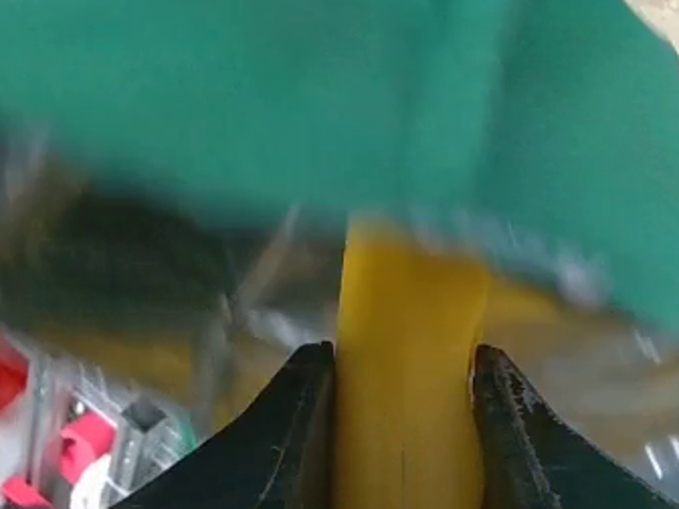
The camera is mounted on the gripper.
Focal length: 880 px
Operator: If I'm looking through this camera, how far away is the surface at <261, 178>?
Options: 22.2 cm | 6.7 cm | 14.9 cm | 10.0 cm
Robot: 10.0 cm
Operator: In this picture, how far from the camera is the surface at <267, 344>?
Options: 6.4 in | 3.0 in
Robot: 6.4 in
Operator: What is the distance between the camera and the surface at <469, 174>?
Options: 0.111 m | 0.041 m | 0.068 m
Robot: 0.111 m
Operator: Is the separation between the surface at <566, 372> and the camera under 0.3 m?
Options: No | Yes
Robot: Yes
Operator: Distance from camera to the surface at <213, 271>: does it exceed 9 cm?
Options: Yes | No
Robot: Yes
